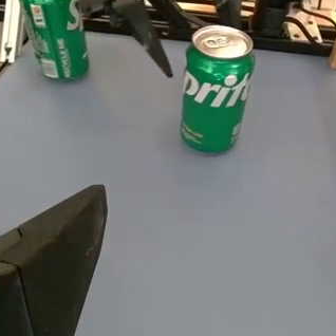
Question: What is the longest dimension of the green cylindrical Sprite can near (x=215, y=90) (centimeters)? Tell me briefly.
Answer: The real-world length of the green cylindrical Sprite can near (x=215, y=90) comes to approximately 13.1 cm.

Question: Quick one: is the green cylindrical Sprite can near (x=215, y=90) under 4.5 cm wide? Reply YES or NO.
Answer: NO

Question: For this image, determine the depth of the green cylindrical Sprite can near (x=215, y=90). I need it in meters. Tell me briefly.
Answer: The green cylindrical Sprite can near (x=215, y=90) lies at roughly 0.315 m from the camera.

